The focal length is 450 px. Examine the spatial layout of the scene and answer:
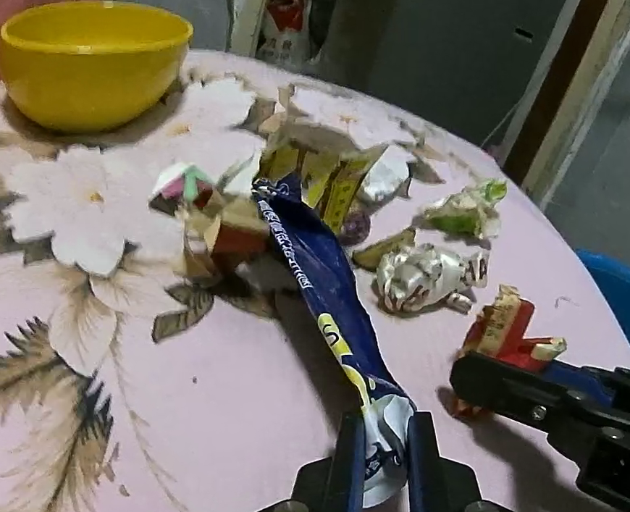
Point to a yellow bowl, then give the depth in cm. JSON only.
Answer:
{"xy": [93, 64], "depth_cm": 21.0}

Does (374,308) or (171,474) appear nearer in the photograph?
(171,474)

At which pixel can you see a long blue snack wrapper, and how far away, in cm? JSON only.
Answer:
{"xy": [317, 274], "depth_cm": 15.6}

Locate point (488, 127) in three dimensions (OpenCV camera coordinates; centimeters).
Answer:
(50.6, -40.0, 123.3)

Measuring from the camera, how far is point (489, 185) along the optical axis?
26.7cm

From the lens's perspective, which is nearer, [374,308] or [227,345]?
[227,345]

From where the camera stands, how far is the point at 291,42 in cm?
148.7

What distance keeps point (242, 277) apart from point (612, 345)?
221 mm

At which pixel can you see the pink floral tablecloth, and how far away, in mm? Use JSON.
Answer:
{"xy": [17, 332], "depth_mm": 132}

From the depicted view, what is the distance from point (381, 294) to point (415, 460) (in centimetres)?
12.0

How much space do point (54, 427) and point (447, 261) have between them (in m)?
0.175

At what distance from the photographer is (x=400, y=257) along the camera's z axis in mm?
206

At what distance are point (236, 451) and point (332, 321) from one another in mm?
51

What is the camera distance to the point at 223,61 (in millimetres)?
361

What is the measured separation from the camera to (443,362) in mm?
179

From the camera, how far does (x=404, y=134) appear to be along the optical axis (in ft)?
1.074

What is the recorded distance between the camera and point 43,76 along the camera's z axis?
0.671ft

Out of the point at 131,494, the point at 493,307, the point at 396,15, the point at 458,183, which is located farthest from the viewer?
the point at 396,15

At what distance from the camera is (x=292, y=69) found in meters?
1.550

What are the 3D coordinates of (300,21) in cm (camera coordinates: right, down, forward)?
(-7.8, -83.6, 143.1)
